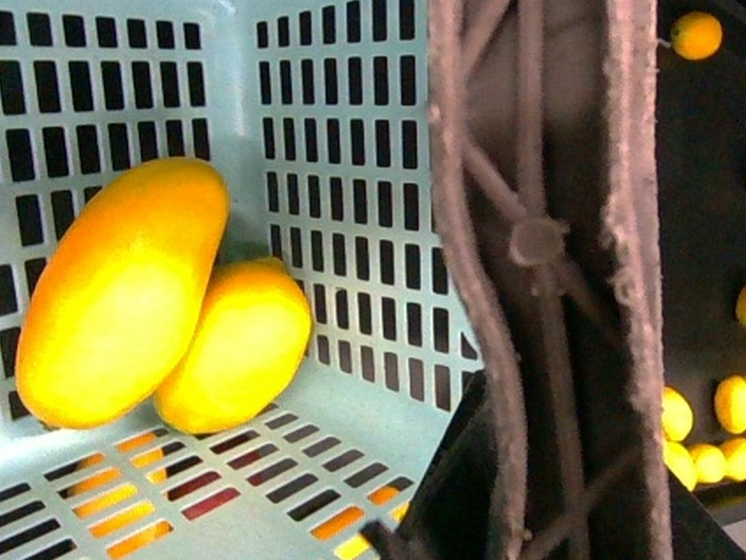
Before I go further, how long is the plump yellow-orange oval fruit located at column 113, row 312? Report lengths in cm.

10

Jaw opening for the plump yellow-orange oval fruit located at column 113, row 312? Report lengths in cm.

5

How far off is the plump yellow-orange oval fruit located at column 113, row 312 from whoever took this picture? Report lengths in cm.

24

